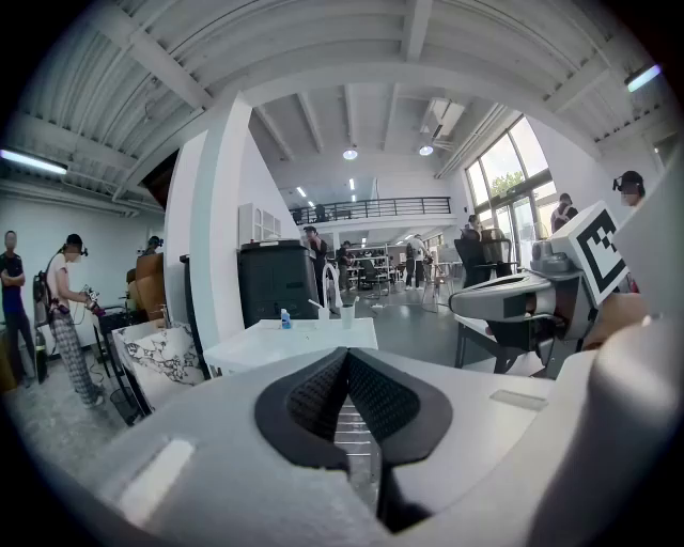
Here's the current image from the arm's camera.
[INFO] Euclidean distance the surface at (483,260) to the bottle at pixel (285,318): 2.23 meters
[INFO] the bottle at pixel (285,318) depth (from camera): 0.86 meters
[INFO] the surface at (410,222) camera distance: 6.00 meters
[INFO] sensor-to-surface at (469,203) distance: 4.92 meters
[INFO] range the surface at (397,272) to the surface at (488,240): 3.88 meters
